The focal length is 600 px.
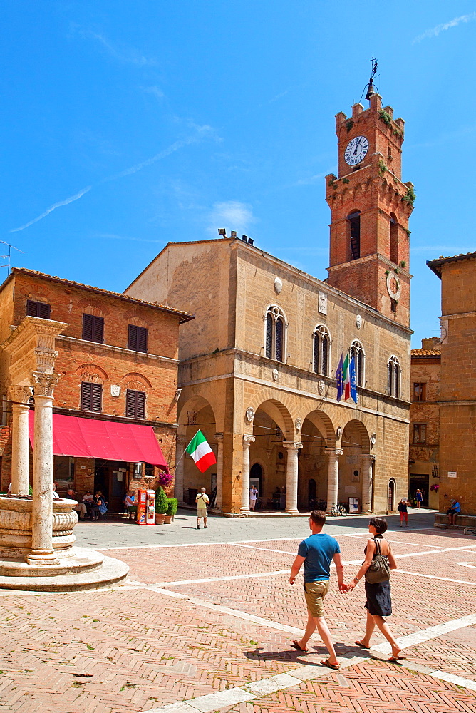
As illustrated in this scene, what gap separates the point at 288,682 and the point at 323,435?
91.1 feet

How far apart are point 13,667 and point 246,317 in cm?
2299

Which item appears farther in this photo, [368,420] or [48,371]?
[368,420]

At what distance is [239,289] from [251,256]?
1986 mm

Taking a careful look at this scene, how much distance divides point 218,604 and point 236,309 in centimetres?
1941

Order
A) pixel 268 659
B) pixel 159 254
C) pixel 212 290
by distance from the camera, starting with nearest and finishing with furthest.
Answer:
pixel 268 659 < pixel 212 290 < pixel 159 254

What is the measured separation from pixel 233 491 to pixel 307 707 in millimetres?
21509

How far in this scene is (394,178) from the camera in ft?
141

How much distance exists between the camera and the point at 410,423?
47.5 m

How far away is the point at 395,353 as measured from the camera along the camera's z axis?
40219 mm

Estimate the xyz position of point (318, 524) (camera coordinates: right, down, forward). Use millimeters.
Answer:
(910, 1889, 6738)

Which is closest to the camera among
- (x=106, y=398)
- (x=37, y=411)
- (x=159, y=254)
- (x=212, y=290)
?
(x=37, y=411)

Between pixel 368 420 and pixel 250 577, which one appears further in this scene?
pixel 368 420

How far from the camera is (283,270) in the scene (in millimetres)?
30484

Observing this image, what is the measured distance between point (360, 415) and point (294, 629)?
28425 millimetres

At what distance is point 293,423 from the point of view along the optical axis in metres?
30.0

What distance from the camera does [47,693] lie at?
5.23 metres

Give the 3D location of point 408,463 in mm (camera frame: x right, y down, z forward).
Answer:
(12381, 7729, 43438)

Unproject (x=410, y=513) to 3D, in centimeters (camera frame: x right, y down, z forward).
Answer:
(1132, 1033, 3938)

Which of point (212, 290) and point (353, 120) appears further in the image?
point (353, 120)

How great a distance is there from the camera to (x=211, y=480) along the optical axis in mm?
31578

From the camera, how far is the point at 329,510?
32.2 metres

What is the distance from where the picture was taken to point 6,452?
2119cm
